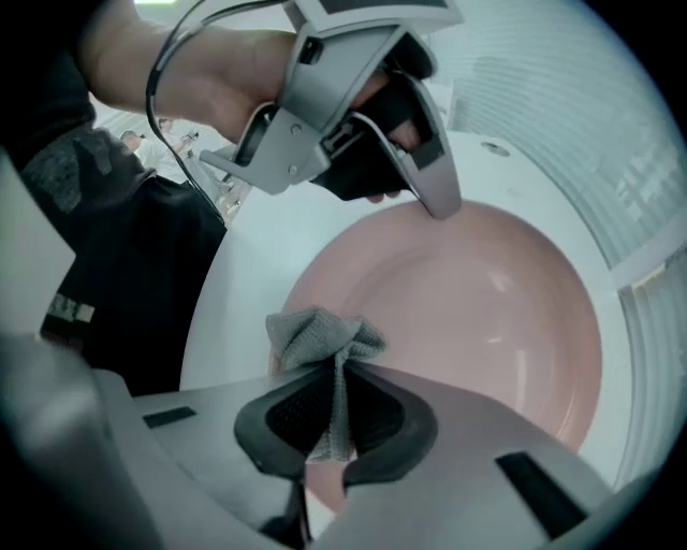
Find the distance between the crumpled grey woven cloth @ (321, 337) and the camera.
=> Roughly 10.9 cm from the viewpoint.
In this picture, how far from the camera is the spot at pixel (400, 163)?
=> Maybe 7.3 cm.
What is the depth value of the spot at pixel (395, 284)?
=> 13.7 cm from the camera.
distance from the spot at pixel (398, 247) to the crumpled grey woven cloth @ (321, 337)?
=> My estimate is 9.7 cm.
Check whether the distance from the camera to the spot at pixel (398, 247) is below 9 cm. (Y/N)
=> N
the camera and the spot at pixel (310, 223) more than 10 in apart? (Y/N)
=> N
